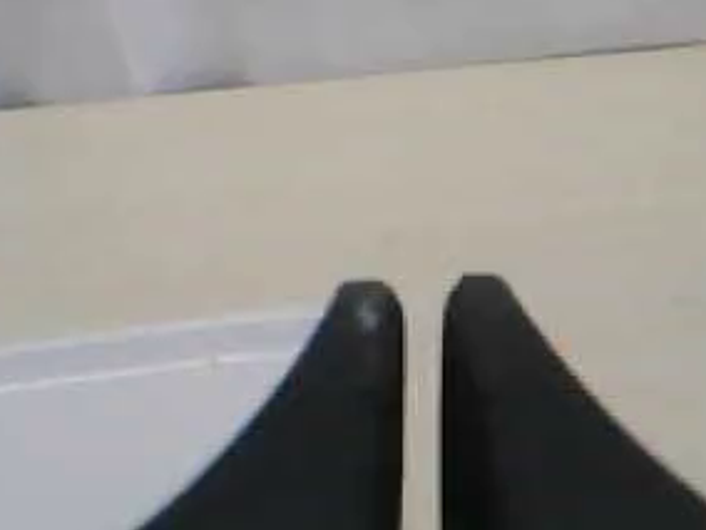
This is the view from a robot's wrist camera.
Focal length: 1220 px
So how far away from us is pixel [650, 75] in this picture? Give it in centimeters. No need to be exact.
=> I'd say 71 cm.
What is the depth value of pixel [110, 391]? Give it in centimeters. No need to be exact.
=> 50 cm, roughly.
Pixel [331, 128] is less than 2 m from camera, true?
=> Yes.
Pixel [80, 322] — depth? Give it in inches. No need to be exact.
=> 21 in from the camera.
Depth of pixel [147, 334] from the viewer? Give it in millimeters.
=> It's 517 mm away.
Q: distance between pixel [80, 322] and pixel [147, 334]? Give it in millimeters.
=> Around 43 mm, point to point.
